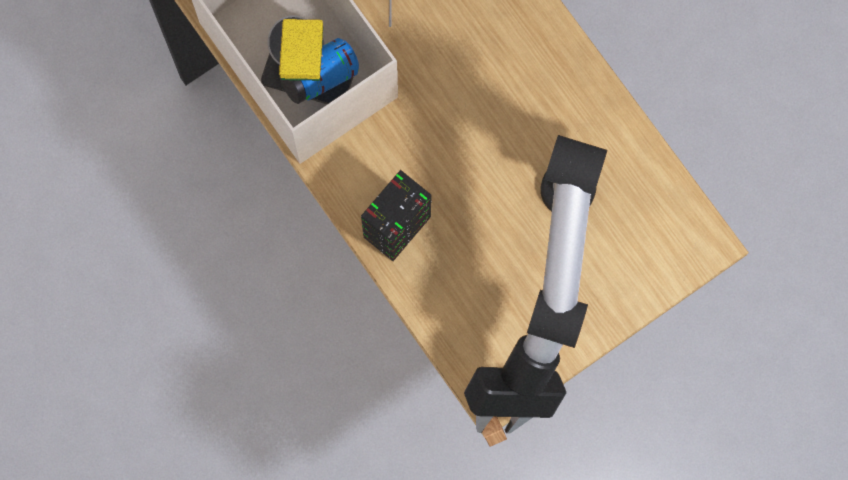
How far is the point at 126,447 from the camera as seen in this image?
173.83 inches

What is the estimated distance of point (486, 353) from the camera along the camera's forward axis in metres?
3.539

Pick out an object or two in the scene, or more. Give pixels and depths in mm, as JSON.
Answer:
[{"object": "cube", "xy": [494, 432], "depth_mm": 3359}, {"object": "sponge", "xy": [301, 49], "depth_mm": 3450}]

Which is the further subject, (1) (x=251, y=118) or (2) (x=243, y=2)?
(1) (x=251, y=118)

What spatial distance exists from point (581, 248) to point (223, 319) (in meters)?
1.466

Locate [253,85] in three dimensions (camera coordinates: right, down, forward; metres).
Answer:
(-0.275, -0.250, 3.485)

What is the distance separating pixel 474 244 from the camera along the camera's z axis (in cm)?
357.4

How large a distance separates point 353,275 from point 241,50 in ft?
3.120

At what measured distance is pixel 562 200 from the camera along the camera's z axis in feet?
10.253

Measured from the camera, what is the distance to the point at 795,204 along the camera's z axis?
4.518 metres

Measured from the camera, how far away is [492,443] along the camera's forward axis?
3376 millimetres

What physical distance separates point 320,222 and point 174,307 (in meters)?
0.351

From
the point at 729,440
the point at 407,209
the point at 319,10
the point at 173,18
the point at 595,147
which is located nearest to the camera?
the point at 595,147

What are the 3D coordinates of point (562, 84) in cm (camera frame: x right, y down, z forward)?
(23.3, -26.2, 362.8)

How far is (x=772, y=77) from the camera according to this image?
457.2 cm

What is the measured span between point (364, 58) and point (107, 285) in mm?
1090

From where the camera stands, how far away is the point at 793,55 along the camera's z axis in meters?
4.582

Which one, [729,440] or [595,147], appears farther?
[729,440]
